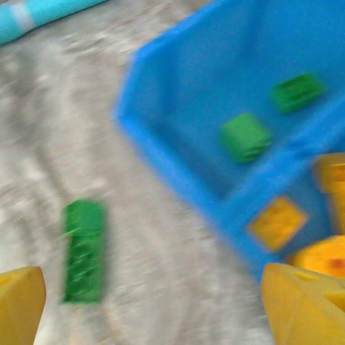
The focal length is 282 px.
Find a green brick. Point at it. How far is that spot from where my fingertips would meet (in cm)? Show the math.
Where the fingertips would meet: at (153, 279), depth ≈ 9.3 cm
Green brick: at (83, 250), depth ≈ 26.7 cm
Forward = object depth - fingertip depth = 26.7 - 9.3 = 17.4 cm
Right of the fingertips ≈ -6.5 cm
Down from the fingertips ≈ 3.9 cm
Total distance = √(forward² + right² + down²) = √(17.4² + (-6.5)² + 3.9²) = 19.0 cm
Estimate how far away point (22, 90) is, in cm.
37.3
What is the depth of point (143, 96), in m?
0.28
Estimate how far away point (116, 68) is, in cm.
37.9
